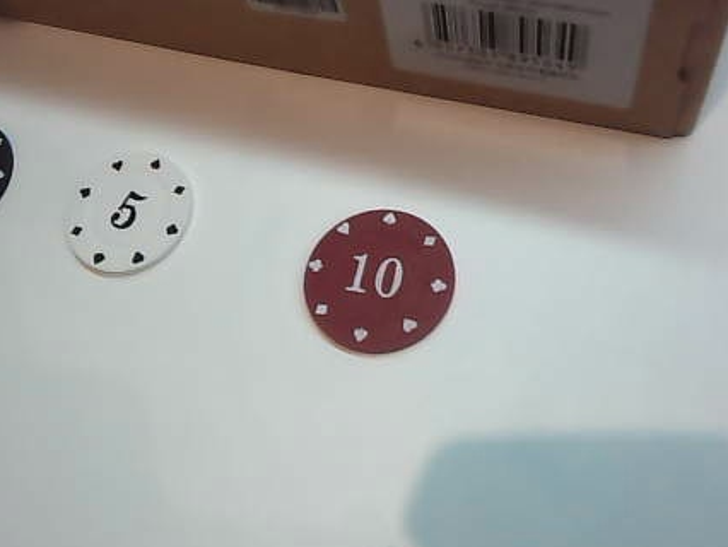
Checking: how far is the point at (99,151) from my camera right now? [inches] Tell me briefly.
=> The point at (99,151) sits 9.1 inches from the camera.
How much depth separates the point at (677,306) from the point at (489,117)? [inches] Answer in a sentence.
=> Relative to the camera, the point at (489,117) is deeper than the point at (677,306) by 1.1 inches.
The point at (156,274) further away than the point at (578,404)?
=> yes
